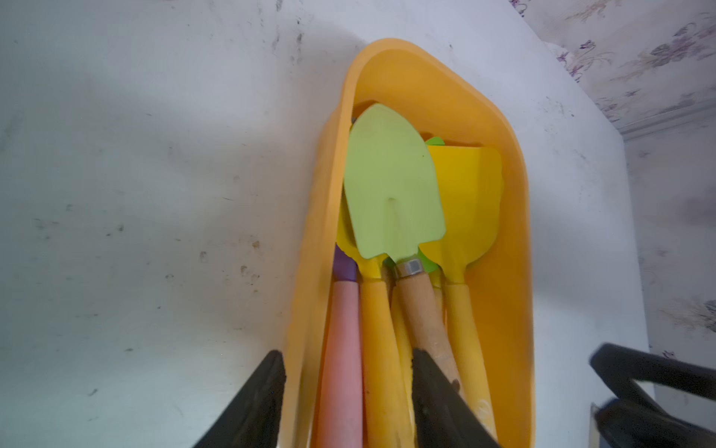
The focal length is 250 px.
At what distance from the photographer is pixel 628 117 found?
641 millimetres

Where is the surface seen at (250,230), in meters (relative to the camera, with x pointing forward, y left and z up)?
(0.149, 0.062, -0.006)

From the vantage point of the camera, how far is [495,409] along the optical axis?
7.43 inches

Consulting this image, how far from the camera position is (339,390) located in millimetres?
142

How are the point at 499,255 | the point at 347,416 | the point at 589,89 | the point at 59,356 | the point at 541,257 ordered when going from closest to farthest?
the point at 59,356 → the point at 347,416 → the point at 499,255 → the point at 541,257 → the point at 589,89

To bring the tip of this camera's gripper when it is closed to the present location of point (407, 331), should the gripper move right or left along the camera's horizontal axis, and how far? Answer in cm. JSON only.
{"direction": "right", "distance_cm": 3.6}

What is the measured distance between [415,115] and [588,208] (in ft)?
1.48

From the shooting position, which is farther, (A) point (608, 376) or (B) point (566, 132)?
(B) point (566, 132)

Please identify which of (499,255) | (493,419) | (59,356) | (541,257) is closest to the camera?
(59,356)

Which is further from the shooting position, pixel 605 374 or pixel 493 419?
pixel 493 419

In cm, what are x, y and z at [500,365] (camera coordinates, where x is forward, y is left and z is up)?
(19.2, -11.2, -10.3)

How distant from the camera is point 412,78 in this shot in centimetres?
16.2

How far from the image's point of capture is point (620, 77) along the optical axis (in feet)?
1.77

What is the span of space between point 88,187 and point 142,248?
34mm

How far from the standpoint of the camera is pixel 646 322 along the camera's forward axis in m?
0.58

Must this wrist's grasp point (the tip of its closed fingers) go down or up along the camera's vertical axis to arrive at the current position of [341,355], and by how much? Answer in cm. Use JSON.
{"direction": "down", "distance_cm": 2.3}

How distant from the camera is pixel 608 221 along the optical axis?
0.49 metres

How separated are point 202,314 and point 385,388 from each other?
0.11 meters

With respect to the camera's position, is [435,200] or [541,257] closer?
[435,200]

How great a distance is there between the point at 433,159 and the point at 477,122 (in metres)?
0.04

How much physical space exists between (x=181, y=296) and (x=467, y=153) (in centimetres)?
21.4

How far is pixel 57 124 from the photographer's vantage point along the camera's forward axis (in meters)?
0.11

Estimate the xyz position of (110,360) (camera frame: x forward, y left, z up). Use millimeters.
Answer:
(113, 110, -59)

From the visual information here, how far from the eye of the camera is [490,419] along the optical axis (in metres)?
0.17

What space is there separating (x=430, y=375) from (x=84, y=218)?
159mm

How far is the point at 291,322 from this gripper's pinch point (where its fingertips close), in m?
0.07

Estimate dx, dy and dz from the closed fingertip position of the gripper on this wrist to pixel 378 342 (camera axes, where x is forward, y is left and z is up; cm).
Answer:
(5.9, -1.5, -2.0)
